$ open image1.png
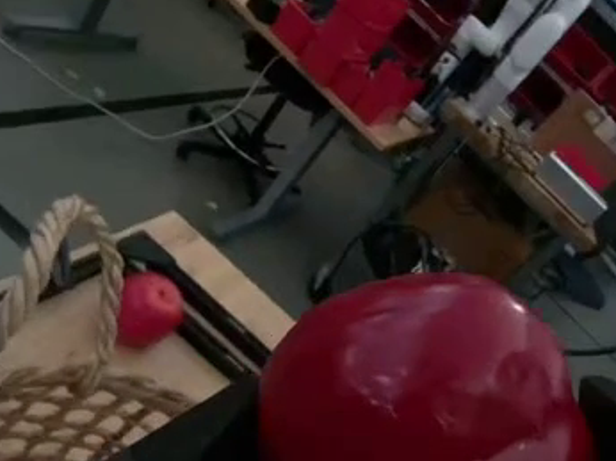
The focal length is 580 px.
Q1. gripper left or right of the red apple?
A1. right

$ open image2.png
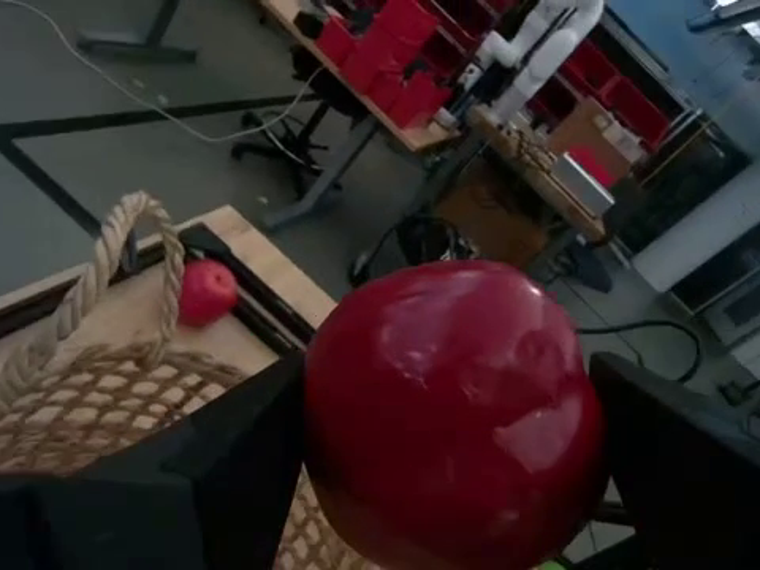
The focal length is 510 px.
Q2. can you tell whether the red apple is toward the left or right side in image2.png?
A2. left

